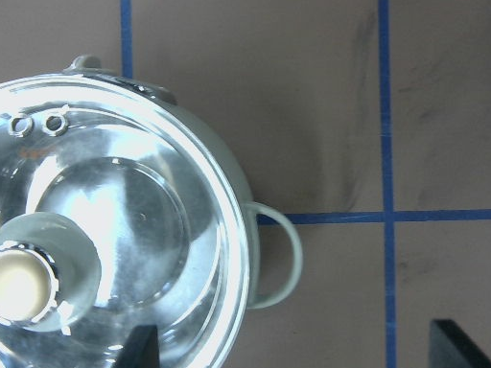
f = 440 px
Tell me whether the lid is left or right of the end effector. Left.
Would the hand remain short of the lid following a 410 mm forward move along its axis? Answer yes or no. No.
